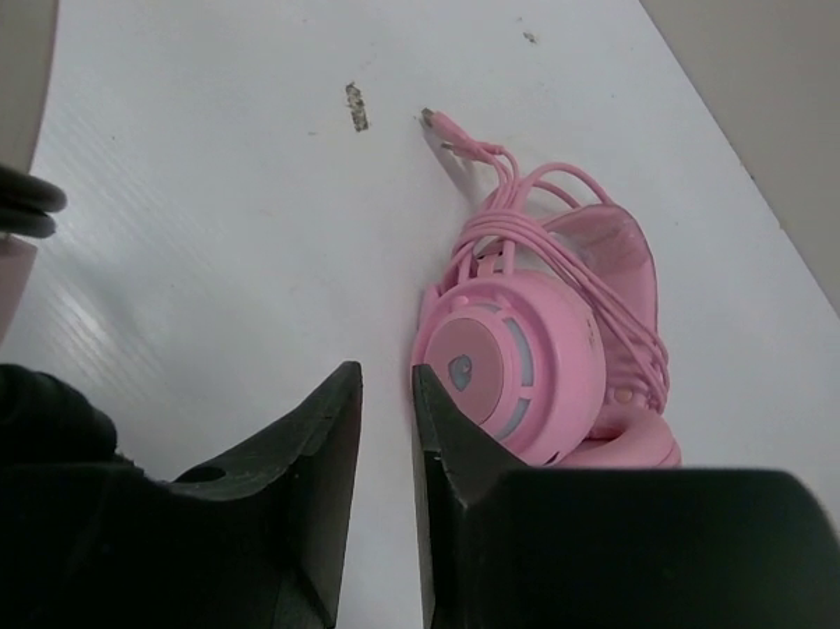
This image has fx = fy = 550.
With respect to the fingers, the pink headphones at (550,357) is located on the right.
Measured from the camera, the pink headphones at (550,357) is 9.5 in away.
